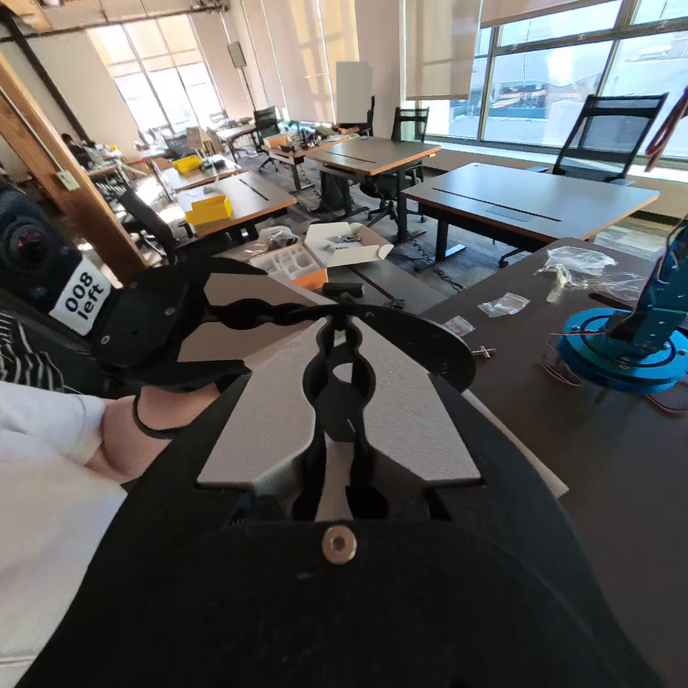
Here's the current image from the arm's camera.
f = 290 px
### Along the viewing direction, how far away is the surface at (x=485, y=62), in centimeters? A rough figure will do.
327

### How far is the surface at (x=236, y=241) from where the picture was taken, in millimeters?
2172

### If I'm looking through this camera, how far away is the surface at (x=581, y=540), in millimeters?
284

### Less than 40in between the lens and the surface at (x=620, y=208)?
No

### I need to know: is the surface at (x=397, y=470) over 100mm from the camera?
No

